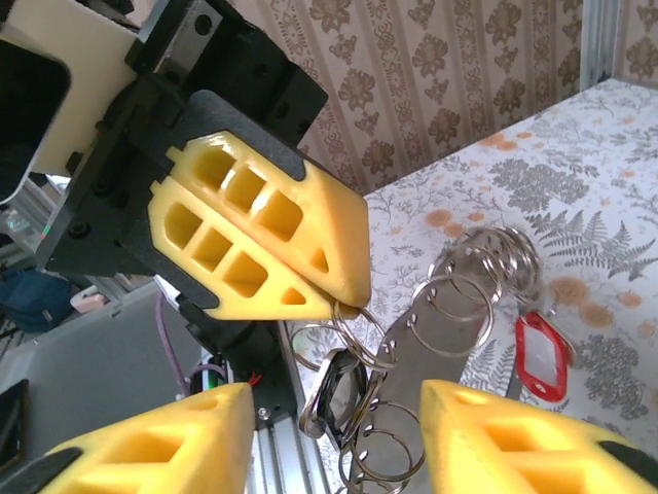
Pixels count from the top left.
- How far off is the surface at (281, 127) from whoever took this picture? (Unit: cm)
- 16 centimetres
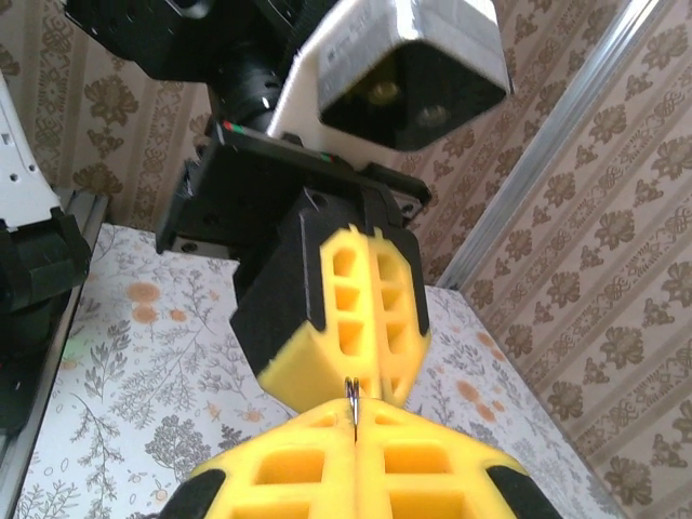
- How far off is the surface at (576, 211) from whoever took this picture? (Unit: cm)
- 78 centimetres
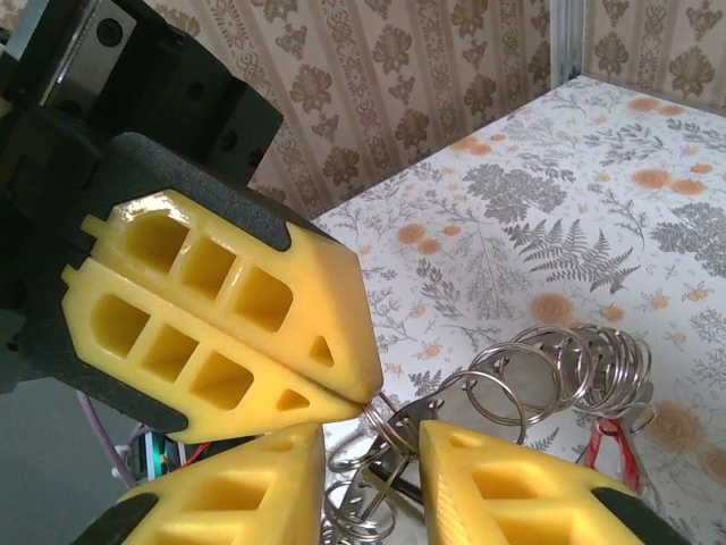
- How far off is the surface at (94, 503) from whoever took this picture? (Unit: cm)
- 46 centimetres
